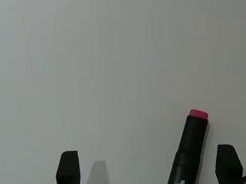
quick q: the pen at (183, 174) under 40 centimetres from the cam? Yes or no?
yes
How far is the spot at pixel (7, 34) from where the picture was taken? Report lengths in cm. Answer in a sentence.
The scene depth at the spot at pixel (7, 34) is 27.6 centimetres.
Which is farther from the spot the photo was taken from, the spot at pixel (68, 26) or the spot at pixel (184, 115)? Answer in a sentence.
Measured from the camera, the farther of the spot at pixel (68, 26) and the spot at pixel (184, 115) is the spot at pixel (68, 26).
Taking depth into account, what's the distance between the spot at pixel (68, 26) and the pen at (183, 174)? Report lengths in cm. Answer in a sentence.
The estimated distance from the pen at (183, 174) to the spot at pixel (68, 26) is 14.9 centimetres.
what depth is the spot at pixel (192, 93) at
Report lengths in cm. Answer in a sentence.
The spot at pixel (192, 93) has a depth from the camera of 23.8 centimetres.
